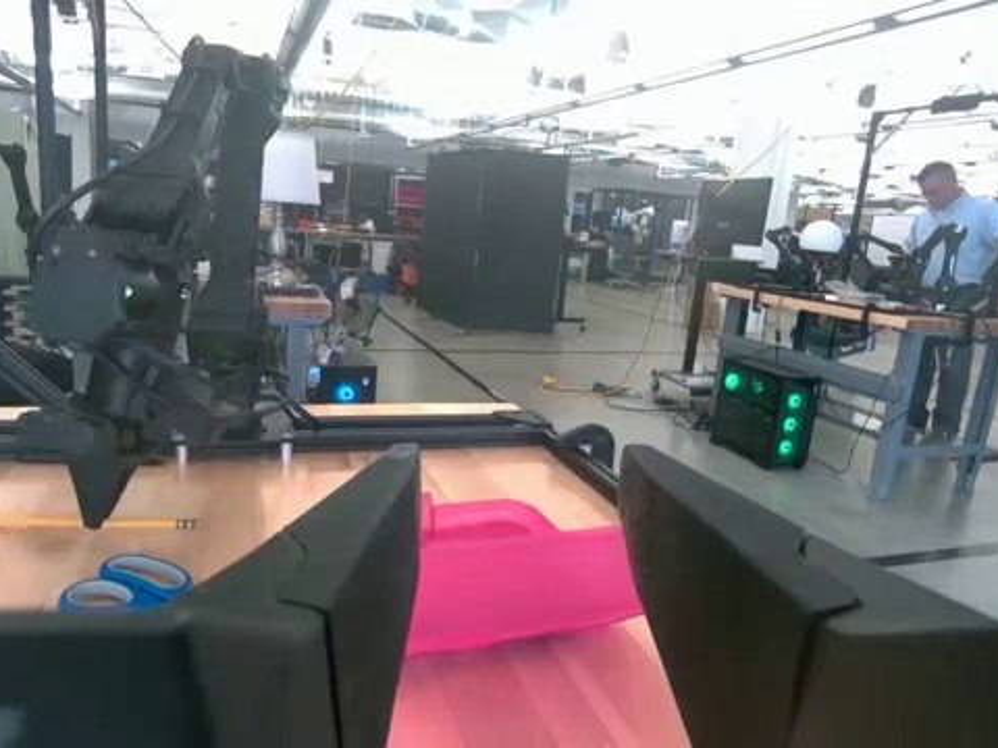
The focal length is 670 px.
The fingertips would draw even with the blue-handled scissors at pixel [142, 580] after a forward move of 270 mm.
The blue-handled scissors at pixel [142, 580] are positioned to the gripper's left.
Aligning the fingers with the blue-handled scissors at pixel [142, 580], as seen in the wrist camera, takes a vertical move of 233 mm down.
